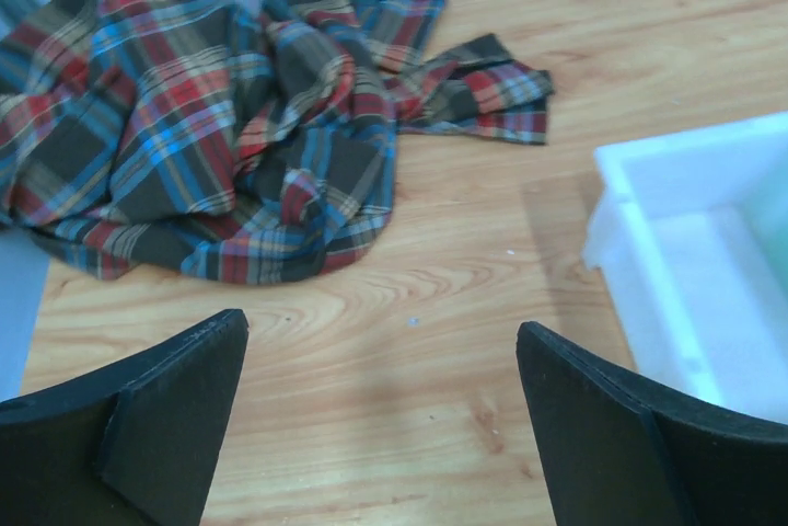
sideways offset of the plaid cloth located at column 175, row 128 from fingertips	left 15.1cm
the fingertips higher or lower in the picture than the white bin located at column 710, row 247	lower
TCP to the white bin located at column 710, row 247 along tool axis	12.7cm
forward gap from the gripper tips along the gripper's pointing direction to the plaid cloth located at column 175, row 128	20.7cm
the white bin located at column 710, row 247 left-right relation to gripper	right
